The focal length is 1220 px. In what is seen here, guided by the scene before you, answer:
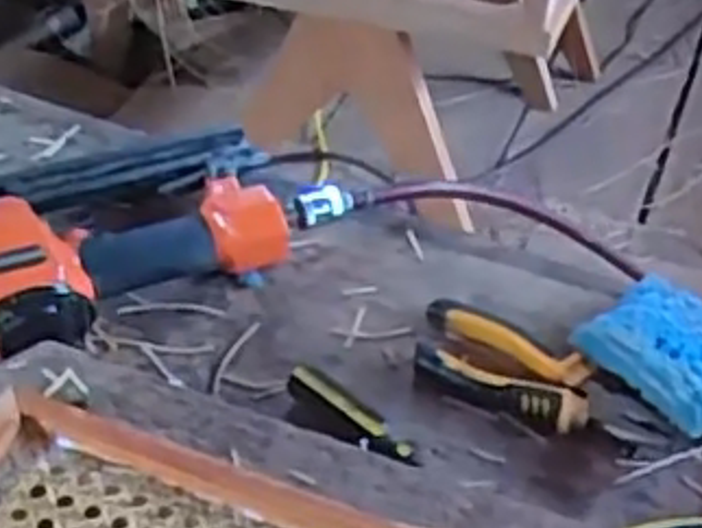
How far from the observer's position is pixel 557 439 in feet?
2.35

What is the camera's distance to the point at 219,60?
201.1 cm

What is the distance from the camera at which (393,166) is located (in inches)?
82.77

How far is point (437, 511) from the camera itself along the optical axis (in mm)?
587

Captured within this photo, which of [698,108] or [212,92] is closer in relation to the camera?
[212,92]

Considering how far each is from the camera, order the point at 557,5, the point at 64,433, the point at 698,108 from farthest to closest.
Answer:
the point at 698,108 > the point at 557,5 > the point at 64,433

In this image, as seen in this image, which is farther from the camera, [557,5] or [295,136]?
[295,136]

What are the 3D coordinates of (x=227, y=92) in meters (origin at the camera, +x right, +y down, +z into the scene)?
(-0.211, -0.294, 2.089)

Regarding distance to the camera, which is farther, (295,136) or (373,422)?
(295,136)

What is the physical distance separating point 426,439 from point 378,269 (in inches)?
5.31

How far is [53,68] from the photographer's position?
2.26 m

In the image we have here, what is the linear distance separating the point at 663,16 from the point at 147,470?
2.22 m

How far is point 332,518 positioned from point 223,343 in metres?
0.23

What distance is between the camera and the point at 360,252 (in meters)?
0.82

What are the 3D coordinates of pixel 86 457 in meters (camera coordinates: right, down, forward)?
(-0.120, 0.087, 0.563)

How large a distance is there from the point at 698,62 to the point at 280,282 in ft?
6.19

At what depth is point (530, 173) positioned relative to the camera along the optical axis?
2.12 meters

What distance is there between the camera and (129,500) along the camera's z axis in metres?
0.55

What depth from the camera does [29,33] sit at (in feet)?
7.30

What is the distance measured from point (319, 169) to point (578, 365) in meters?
1.32

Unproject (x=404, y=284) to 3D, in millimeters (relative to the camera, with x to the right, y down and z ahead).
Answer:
(35, 14, 803)

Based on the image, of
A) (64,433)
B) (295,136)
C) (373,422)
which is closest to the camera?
(64,433)
